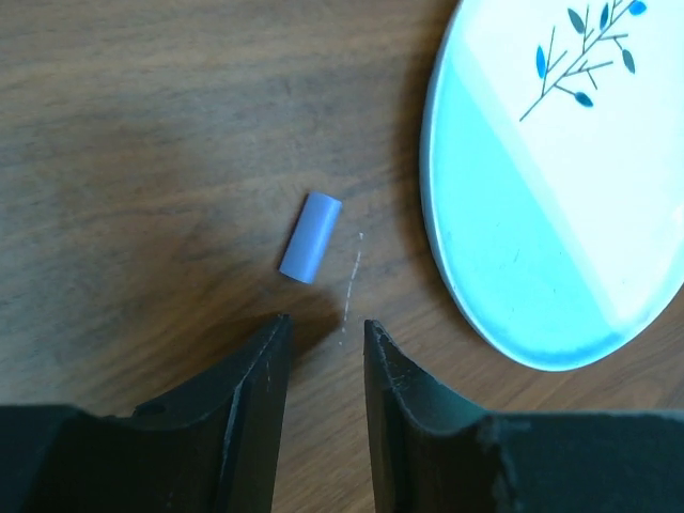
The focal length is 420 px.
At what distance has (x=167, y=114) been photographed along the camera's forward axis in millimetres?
122

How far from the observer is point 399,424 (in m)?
0.07

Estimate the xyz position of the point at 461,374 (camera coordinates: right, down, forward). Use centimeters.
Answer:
(5.3, 5.4, 19.4)

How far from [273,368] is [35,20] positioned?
0.357ft

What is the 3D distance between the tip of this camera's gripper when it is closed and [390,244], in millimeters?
42

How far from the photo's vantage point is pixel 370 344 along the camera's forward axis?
0.12 meters

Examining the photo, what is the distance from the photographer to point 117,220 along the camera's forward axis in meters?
0.12

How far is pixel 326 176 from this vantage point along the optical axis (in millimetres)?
148

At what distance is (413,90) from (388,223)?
0.05 meters

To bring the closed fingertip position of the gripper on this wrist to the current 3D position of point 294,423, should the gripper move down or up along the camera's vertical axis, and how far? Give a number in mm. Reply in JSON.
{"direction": "down", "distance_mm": 39}

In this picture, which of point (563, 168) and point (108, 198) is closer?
point (108, 198)

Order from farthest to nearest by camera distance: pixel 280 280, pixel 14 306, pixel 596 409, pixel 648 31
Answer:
pixel 596 409
pixel 648 31
pixel 280 280
pixel 14 306

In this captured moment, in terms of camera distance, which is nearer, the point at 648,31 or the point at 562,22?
the point at 562,22

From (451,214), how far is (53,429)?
148 mm

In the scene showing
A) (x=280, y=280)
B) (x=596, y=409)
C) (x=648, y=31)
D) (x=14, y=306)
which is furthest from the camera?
(x=596, y=409)

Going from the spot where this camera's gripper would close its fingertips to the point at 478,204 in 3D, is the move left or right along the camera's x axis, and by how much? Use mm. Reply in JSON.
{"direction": "right", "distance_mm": 61}

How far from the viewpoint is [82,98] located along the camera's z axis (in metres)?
0.11

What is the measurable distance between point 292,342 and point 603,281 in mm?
166

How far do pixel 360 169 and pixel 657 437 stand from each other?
0.429 ft

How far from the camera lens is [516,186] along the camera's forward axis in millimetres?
176

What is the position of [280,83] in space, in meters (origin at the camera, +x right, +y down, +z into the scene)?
(-0.022, -0.057, 0.135)

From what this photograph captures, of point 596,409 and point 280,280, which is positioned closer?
point 280,280

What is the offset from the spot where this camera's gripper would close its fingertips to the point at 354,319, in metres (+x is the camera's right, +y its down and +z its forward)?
(0.010, -0.001, 0.015)

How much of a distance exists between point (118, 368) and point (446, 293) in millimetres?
127

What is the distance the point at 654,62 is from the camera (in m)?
0.20

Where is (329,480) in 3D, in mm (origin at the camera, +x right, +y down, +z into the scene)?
(-8, 92, 173)

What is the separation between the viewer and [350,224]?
0.15m
